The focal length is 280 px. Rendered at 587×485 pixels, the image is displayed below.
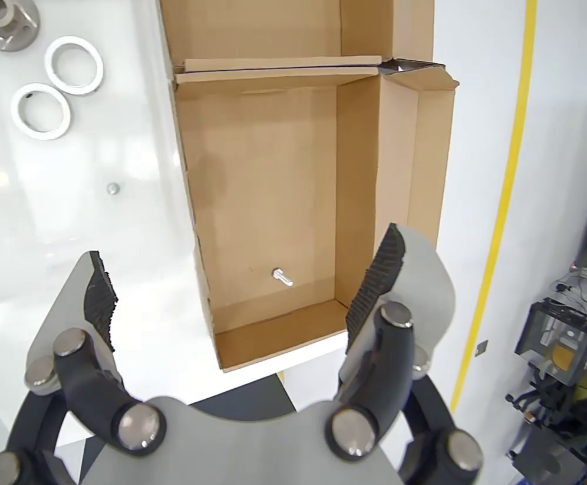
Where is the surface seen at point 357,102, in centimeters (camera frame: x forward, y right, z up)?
(34.2, 7.2, 16.4)

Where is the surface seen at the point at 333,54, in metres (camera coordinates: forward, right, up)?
(0.339, 0.046, 0.224)

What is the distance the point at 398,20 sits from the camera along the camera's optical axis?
30.0cm

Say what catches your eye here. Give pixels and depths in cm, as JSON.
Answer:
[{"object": "flange", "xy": [2, 18], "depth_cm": 17.8}, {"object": "small bolt", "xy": [283, 278], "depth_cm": 40.3}]

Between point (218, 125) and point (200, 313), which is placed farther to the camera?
point (200, 313)

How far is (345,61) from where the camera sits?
0.281 meters

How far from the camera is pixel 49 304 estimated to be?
282mm

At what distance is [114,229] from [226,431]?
0.301m

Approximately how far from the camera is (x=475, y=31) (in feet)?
4.284

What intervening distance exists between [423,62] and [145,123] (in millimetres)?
303

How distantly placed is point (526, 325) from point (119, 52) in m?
3.156

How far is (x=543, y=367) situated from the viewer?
2497 mm

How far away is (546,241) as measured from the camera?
2164 mm

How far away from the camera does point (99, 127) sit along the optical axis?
0.824 feet

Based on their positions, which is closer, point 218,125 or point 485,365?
point 218,125

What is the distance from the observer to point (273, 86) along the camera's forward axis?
299mm

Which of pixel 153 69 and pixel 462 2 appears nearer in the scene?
pixel 153 69

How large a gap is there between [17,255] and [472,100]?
1780mm
